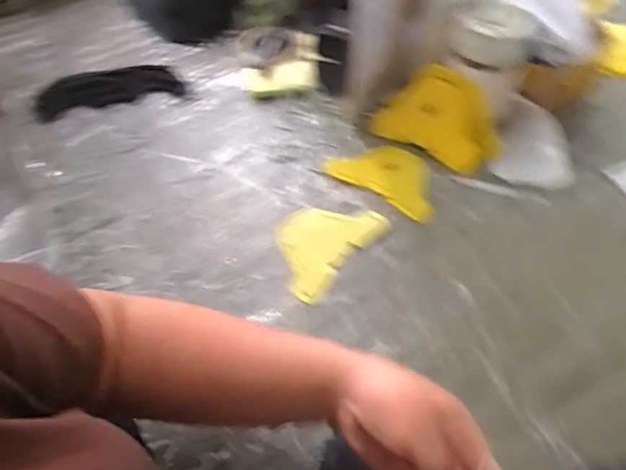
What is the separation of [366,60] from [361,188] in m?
0.186

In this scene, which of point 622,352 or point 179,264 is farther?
point 179,264

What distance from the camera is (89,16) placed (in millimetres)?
882

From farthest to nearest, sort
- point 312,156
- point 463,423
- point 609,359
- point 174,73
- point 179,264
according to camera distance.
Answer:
1. point 174,73
2. point 312,156
3. point 179,264
4. point 609,359
5. point 463,423

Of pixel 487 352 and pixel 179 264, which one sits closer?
pixel 487 352

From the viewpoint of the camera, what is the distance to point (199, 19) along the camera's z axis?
2.865ft

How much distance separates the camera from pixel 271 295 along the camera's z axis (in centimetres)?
55.9

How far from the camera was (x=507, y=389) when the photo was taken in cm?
48.9

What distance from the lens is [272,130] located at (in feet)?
2.323

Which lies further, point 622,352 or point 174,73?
point 174,73

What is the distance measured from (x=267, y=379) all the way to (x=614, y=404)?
325 mm

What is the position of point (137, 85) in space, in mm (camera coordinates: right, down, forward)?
(-253, -216, 756)

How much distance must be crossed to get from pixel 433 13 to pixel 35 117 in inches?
22.05

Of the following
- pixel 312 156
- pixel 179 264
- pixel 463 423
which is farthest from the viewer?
pixel 312 156

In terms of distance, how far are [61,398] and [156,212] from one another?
0.337 metres

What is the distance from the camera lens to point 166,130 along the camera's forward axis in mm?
715

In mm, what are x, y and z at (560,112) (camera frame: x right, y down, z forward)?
(321, -159, 681)

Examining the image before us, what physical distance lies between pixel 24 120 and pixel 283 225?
428 mm

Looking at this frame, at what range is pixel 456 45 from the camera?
1.929ft

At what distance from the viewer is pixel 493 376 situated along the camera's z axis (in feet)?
1.636

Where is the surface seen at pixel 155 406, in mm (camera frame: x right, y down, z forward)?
(-124, 135, 413)

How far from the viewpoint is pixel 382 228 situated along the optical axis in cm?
60.6

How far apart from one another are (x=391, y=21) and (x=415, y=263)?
303 millimetres
